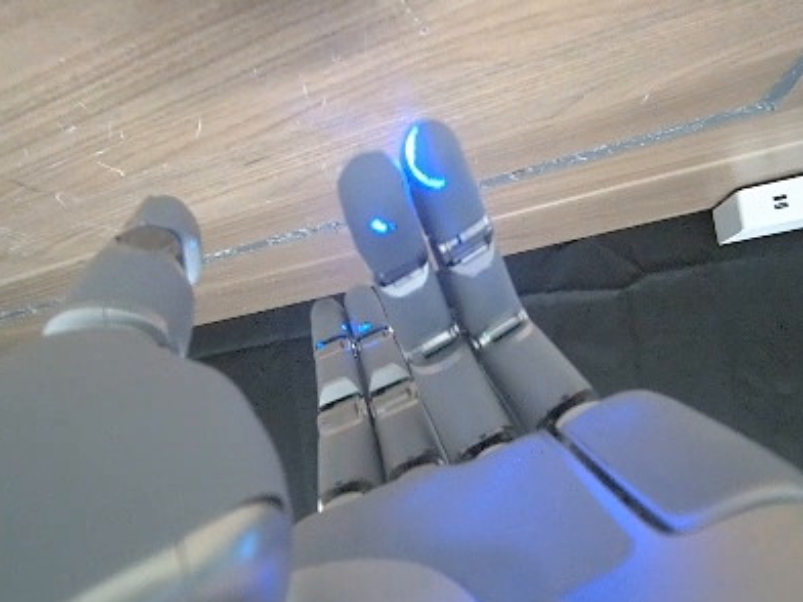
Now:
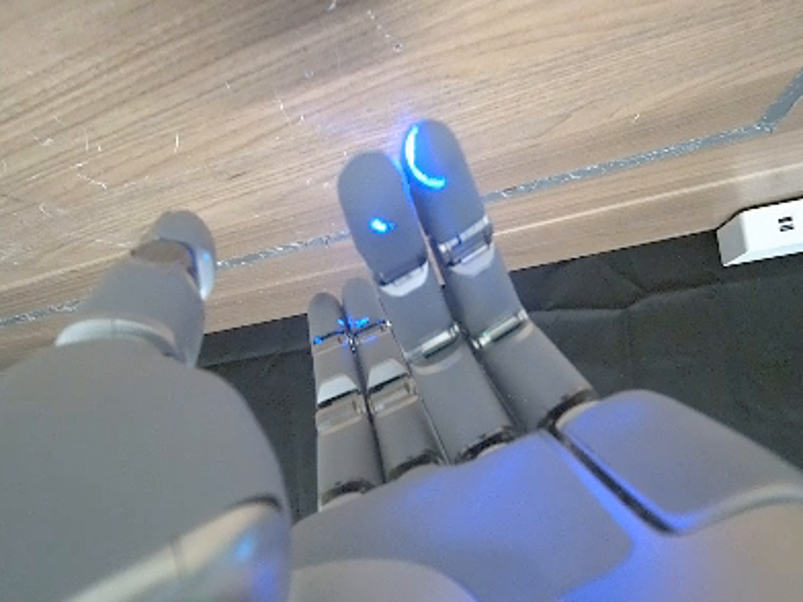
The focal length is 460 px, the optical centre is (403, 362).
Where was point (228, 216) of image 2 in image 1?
[241, 202]
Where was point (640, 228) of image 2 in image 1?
[639, 208]
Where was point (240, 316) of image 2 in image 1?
[243, 304]
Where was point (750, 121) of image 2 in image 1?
[753, 101]
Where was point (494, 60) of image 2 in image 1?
[515, 42]
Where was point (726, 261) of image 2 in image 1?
[722, 239]
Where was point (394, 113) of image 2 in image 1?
[414, 96]
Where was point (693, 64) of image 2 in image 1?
[704, 45]
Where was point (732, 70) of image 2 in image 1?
[740, 50]
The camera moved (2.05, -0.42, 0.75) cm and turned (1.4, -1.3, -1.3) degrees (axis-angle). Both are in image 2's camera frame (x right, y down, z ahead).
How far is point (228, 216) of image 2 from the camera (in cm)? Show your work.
Same point in image 1: (241, 202)
Lens distortion: small, but non-square pixels can throw off triangulation
Depth by eye ≈ 35.3 cm
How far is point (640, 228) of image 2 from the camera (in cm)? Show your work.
Same point in image 1: (639, 208)
Lens distortion: small, but non-square pixels can throw off triangulation
Depth by eye ≈ 51.9 cm
